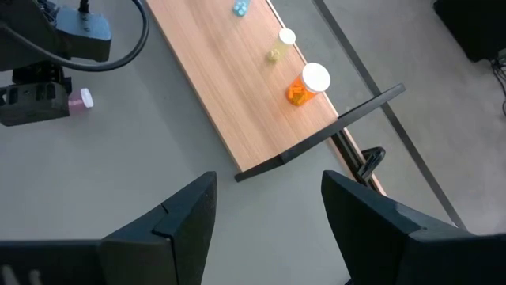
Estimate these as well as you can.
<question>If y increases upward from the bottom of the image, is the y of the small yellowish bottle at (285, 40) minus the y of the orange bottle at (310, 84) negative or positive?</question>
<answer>Positive</answer>
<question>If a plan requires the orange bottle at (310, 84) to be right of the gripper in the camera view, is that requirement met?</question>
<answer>Yes</answer>
